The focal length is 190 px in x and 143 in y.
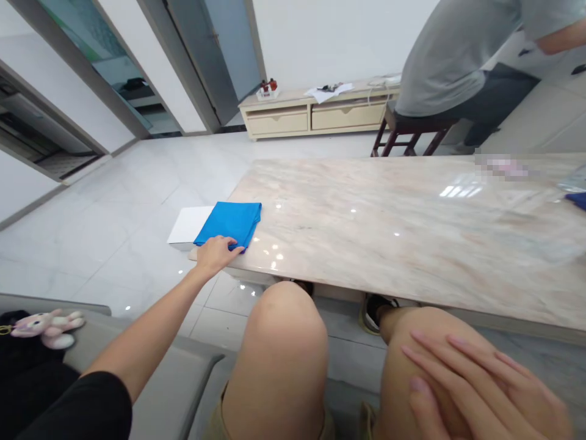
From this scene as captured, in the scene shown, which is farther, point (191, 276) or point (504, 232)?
point (504, 232)

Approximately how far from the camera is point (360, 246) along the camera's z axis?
54.6 cm

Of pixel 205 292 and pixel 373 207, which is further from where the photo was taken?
pixel 205 292

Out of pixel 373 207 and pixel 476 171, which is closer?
pixel 373 207

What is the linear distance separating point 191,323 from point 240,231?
0.700m

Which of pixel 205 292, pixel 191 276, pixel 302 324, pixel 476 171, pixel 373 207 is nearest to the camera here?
pixel 302 324

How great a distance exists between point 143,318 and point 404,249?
596mm

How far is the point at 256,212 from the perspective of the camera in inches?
25.10

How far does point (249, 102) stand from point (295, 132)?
532 millimetres

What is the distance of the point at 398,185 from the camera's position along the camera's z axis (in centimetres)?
71.4

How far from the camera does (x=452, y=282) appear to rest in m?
0.469

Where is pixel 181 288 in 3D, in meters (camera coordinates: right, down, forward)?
(-0.218, 0.178, 0.342)

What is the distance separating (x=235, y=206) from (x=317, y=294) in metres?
0.598

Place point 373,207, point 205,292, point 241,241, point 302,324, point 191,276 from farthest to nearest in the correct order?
point 205,292, point 373,207, point 241,241, point 191,276, point 302,324

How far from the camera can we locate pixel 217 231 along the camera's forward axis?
1.934 feet

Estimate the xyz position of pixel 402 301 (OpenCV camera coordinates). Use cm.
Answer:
(35.1, 35.5, 68.4)

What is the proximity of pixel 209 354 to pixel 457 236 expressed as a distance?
0.764m

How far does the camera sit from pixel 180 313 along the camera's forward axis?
0.313 meters

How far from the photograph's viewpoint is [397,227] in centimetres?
59.2

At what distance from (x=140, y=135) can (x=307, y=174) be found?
10.884ft

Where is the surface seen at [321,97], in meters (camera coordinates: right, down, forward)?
(0.215, -1.318, 1.605)

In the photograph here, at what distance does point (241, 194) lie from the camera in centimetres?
76.1

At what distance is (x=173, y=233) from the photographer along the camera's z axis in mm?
1008
